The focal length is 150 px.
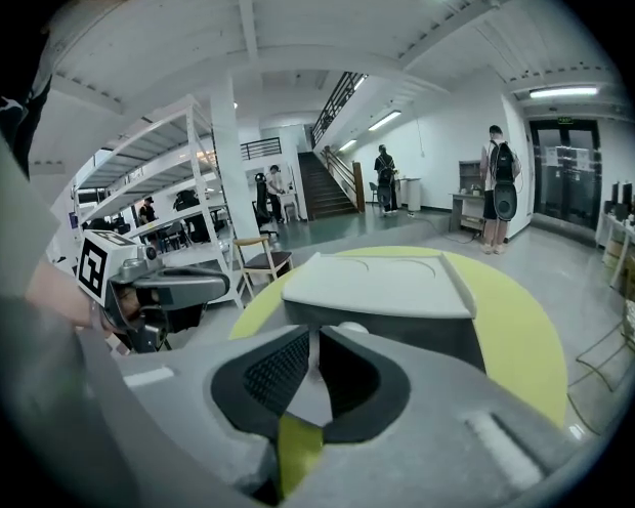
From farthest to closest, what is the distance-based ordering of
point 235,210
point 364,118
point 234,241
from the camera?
point 364,118 → point 235,210 → point 234,241

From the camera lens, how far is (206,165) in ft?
3.988

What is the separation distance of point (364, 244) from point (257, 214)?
5.914 feet

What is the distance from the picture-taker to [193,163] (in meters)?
0.895

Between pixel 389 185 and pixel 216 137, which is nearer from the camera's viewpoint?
pixel 216 137

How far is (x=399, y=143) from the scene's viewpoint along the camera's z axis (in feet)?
10.593

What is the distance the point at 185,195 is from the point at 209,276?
8.937 ft

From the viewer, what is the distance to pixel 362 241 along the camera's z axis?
7.022 feet

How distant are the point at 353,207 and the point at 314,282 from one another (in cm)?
409.4

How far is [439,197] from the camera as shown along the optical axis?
2.723 meters

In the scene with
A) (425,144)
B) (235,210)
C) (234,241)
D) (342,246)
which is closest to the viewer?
(234,241)

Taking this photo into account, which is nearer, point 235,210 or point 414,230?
point 235,210

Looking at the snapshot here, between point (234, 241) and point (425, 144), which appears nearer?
point (234, 241)

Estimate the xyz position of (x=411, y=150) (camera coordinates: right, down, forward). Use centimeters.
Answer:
(227.6, -250.3, 299.8)

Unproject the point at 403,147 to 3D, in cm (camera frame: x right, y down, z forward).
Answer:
(218.5, -268.6, 319.5)

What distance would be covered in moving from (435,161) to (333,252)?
9.831 feet

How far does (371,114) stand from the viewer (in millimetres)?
2922

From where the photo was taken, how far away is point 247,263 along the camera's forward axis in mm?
1389

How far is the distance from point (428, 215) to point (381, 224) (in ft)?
3.814

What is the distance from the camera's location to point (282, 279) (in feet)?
1.391

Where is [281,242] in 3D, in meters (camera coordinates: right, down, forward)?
(-0.569, -0.184, 2.382)

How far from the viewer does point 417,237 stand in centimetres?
233.0

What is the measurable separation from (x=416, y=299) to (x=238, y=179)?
1.833 metres
